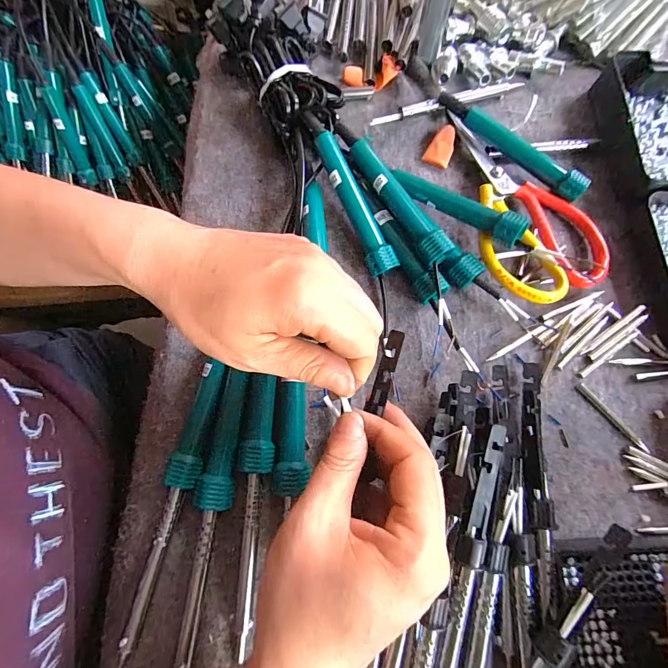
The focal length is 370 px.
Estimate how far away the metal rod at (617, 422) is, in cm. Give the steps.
Edges: (577, 383), (648, 453)
Actual size ≈ 7.5 cm
Apparent size = sqrt((648 - 577)^2 + (453 - 383)^2) = 100 px
Depth = focal length * actual size / apparent size = 370 * 7.5 / 100 = 27.8 cm
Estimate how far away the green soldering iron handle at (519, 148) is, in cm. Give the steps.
Edges: (463, 117), (584, 193)
Actual size ≈ 12.5 cm
Apparent size = sqrt((584 - 463)^2 + (193 - 117)^2) = 143 px
Depth = focal length * actual size / apparent size = 370 * 12.5 / 143 = 32.3 cm
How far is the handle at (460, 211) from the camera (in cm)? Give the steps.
Edges: (392, 170), (523, 235)
Actual size ≈ 11.8 cm
Apparent size = sqrt((523 - 392)^2 + (235 - 170)^2) = 146 px
Depth = focal length * actual size / apparent size = 370 * 11.8 / 146 = 29.9 cm
